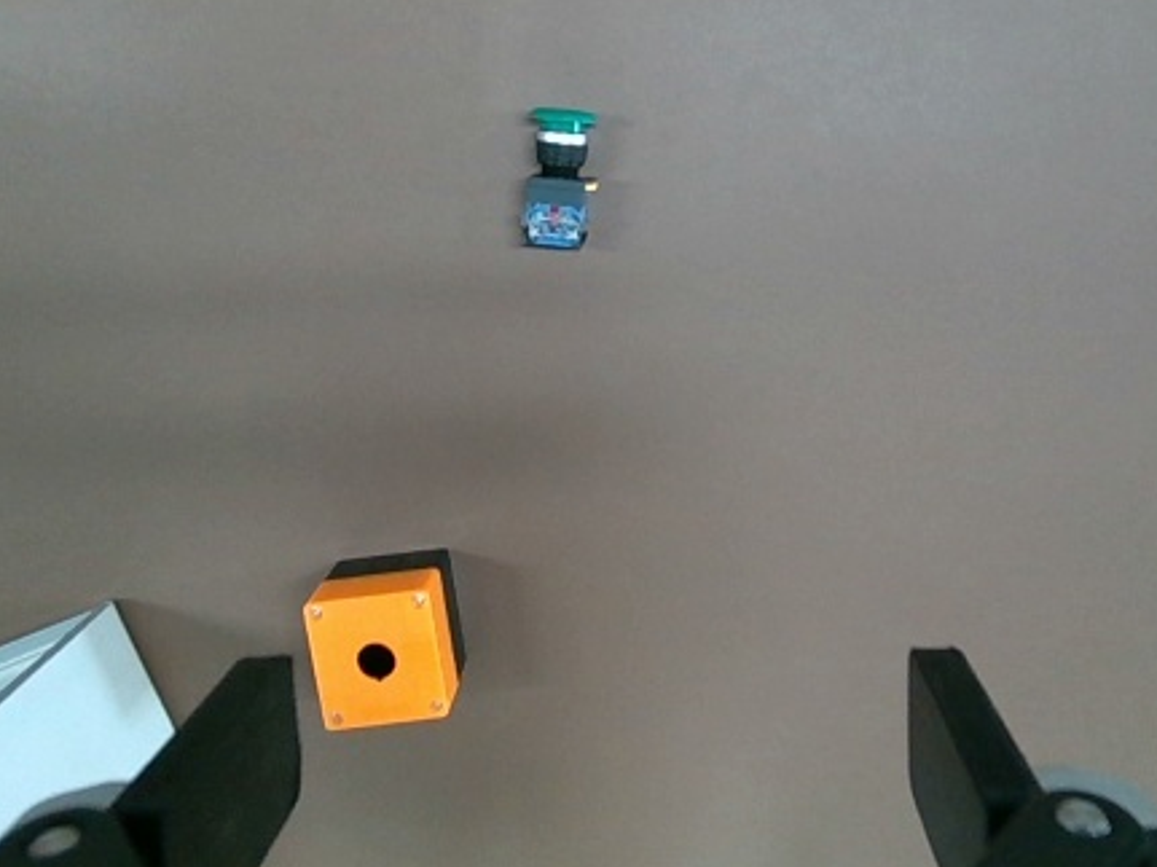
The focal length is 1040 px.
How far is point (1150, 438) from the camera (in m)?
0.644
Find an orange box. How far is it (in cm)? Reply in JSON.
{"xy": [382, 621], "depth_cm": 58.6}
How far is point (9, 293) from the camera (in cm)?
61.8
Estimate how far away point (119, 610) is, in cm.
64.8
